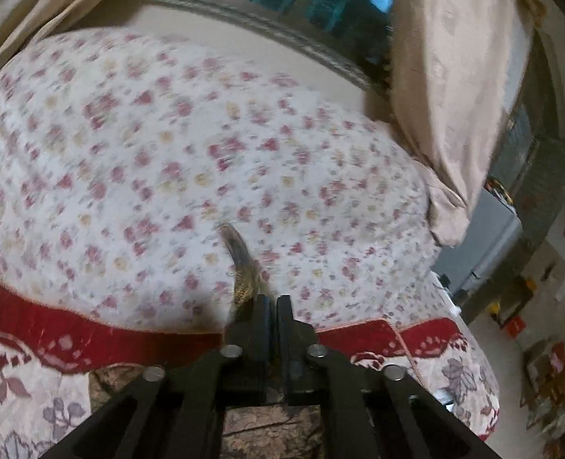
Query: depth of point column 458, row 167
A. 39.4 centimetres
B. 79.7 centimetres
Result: B. 79.7 centimetres
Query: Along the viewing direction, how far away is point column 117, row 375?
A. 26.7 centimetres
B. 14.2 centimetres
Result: A. 26.7 centimetres
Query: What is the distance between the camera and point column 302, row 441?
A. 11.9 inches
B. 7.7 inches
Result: A. 11.9 inches
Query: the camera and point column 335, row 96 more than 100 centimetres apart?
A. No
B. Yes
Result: A. No
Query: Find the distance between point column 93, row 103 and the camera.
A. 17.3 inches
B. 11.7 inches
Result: B. 11.7 inches
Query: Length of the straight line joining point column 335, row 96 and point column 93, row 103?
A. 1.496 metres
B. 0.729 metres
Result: B. 0.729 metres
